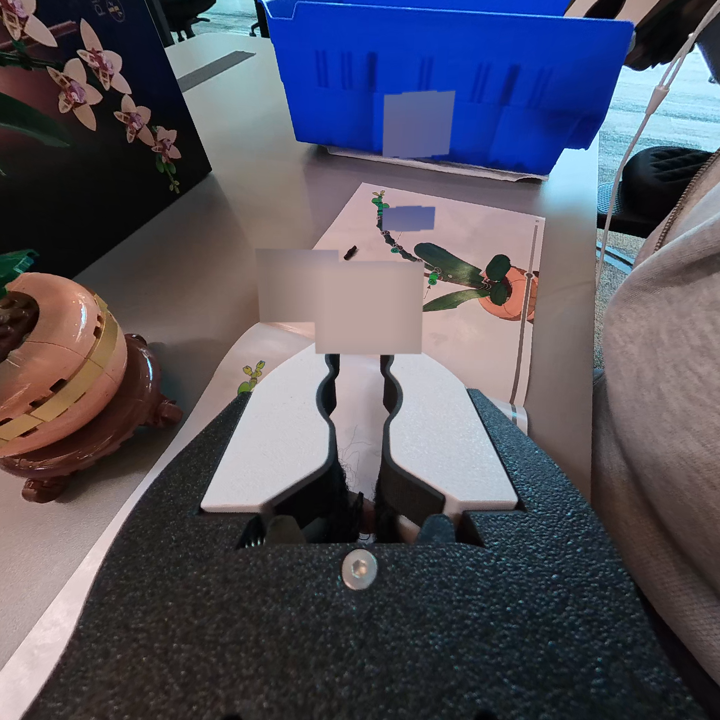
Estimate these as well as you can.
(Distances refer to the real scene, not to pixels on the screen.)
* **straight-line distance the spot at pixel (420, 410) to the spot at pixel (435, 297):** 6.0 inches
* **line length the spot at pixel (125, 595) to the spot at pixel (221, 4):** 225.3 inches
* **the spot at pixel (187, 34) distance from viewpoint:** 80.0 inches
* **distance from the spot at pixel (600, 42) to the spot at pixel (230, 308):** 12.6 inches
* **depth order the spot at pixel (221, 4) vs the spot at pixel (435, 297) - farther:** the spot at pixel (221, 4)
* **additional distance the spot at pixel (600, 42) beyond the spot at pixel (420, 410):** 4.9 inches
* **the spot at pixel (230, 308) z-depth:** 8.6 inches
